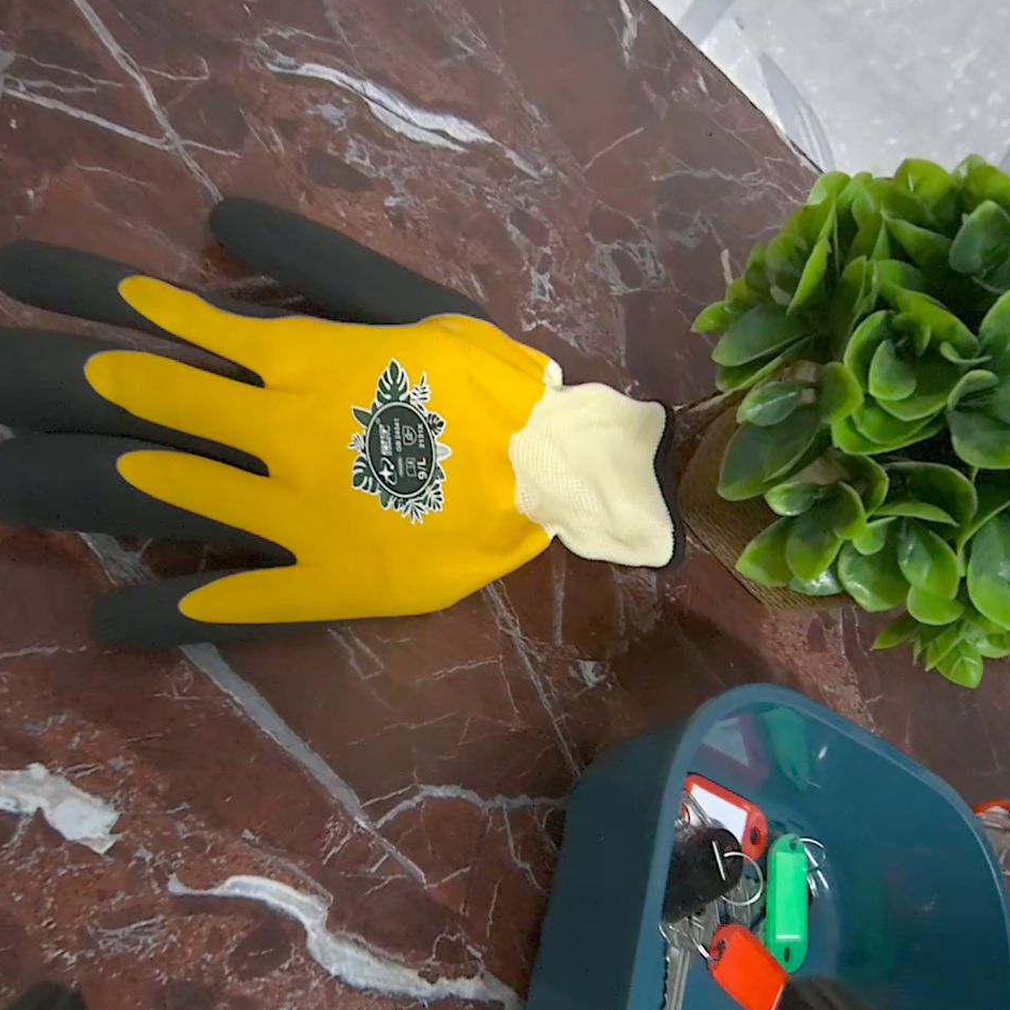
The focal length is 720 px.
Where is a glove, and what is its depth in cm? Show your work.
Location: (394, 450)
Edge pixels: (275, 208), (332, 621)
Apparent size = sqrt((332 - 275)**2 + (621 - 208)**2) = 417 px
Real size ~ 13.0 cm
Distance = focal length * real size / apparent size = 720 * 13.0 / 417 = 22.4 cm
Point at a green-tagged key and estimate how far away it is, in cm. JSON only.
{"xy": [787, 865], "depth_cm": 28.6}
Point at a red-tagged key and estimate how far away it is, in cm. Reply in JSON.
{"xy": [751, 977], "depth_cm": 27.0}
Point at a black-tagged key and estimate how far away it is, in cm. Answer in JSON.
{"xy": [708, 861], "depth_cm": 27.2}
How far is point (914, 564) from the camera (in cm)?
21.0
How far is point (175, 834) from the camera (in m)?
0.199
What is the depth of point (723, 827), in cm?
27.8
